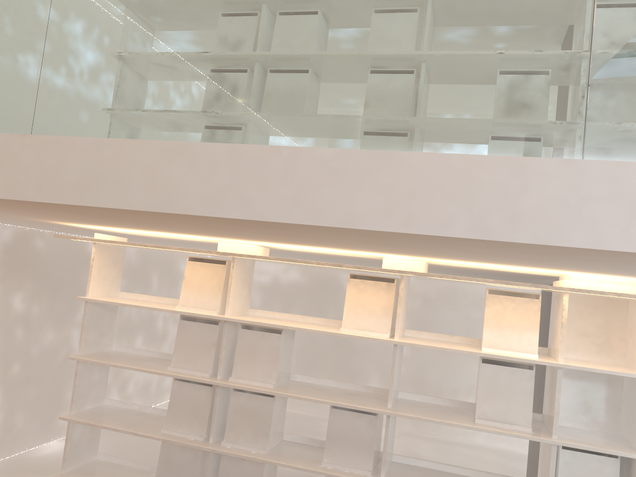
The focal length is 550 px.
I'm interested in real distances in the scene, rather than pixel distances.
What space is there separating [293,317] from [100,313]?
1.16m

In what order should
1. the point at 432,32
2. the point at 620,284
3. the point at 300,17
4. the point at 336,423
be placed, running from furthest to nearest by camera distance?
the point at 336,423
the point at 620,284
the point at 300,17
the point at 432,32

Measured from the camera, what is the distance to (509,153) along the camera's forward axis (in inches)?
60.2

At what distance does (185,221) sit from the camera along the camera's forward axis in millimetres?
1922

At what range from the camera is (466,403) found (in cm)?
283

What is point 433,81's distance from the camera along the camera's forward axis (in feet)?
5.26

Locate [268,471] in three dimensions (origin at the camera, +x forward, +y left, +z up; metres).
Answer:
(2.88, 0.26, -1.22)

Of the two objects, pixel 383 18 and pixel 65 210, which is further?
pixel 65 210

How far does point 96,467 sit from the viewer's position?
10.5 feet

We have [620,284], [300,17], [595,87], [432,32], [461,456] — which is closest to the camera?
[595,87]

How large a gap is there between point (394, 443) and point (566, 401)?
3621 mm

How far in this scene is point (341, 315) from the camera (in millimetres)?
6923

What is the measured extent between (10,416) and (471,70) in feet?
14.5

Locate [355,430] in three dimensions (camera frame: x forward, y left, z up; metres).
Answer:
(2.72, -0.19, -0.95)

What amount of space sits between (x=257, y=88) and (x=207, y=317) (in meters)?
1.46

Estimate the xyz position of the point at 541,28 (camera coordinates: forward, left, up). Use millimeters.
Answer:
(1541, -625, 588)

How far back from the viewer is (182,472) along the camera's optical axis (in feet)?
9.60

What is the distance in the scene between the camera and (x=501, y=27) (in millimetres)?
1570

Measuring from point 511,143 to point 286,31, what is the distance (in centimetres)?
78

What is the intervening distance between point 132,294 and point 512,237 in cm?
261

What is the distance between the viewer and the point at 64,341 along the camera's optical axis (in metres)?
4.88

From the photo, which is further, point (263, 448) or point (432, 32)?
point (263, 448)
